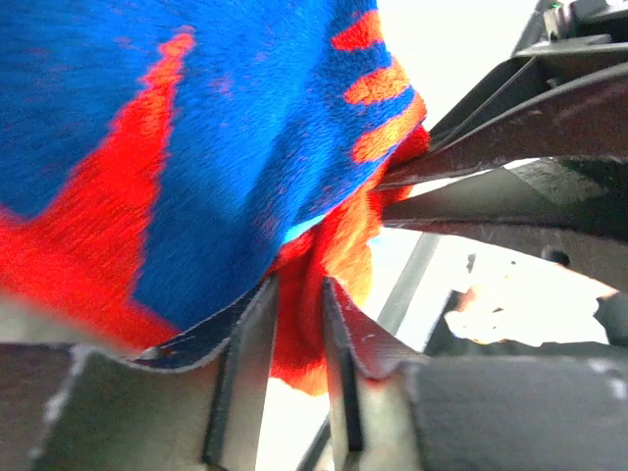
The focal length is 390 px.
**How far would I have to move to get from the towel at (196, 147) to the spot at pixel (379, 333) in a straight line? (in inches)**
2.6

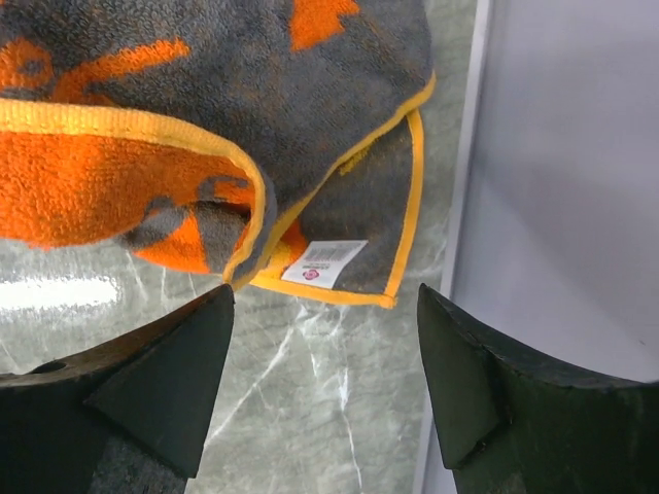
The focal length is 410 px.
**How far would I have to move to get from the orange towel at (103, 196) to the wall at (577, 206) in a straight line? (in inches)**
7.0

